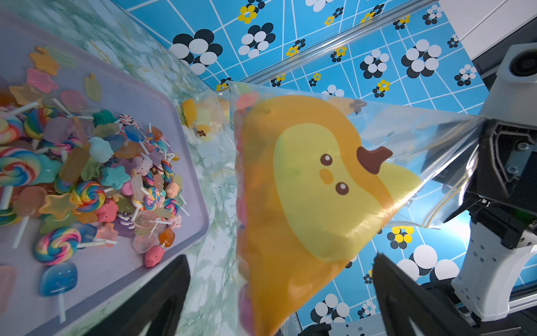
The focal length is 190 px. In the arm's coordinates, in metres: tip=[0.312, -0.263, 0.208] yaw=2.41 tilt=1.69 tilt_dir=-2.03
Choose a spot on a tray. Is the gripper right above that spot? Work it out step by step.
Tray: pixel (116, 276)
Spot straight below the gripper: (277, 264)
Gap right in the picture ≈ 0.006 m (measured parallel to the ground, though from here the point appears left of the landing spot)
Gap up in the picture ≈ 0.089 m (measured parallel to the ground, though from here the point appears below the landing spot)
Picture right, in the arm's axes = (cos(yaw), sin(yaw)) = (cos(2.41), sin(2.41)) = (-0.744, 0.668)
Picture up, in the arm's axes = (-sin(yaw), cos(yaw)) = (-0.668, -0.744)
Move = gap right · picture right + gap up · picture up = 0.006 · (-0.744, 0.668) + 0.089 · (-0.668, -0.744) = (-0.064, -0.062) m
Target = tip + move = (0.312, -0.263) + (-0.064, -0.062) = (0.248, -0.325) m
Length of the move = √((-0.064)² + (-0.062)²) = 0.089 m
Lined up (within 0.02 m)? 0.089 ≥ 0.02, so no
